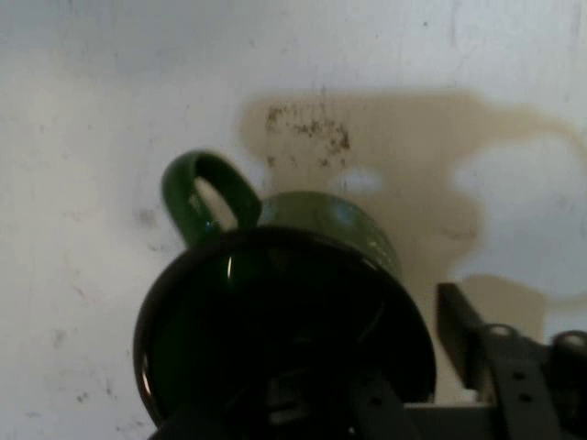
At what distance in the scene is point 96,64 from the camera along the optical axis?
22.8 cm

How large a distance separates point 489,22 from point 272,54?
81mm

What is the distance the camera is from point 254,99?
22.2cm

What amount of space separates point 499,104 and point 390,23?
51mm

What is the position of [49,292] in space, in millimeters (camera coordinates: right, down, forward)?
(-113, 34, 259)

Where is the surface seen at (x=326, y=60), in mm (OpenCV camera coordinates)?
(13, -61, 215)

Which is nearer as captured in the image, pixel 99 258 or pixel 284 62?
pixel 284 62

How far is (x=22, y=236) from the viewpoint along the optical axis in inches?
10.00

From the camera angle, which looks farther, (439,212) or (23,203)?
(23,203)

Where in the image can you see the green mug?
(326, 215)

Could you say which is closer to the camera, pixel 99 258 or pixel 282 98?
pixel 282 98

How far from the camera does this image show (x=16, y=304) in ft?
0.867

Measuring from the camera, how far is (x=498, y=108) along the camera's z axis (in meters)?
0.211

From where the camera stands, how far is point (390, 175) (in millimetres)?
223

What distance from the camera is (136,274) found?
251 mm

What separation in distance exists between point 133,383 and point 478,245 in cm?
17.0

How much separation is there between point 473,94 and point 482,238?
0.188 ft

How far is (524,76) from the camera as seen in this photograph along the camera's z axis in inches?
8.14
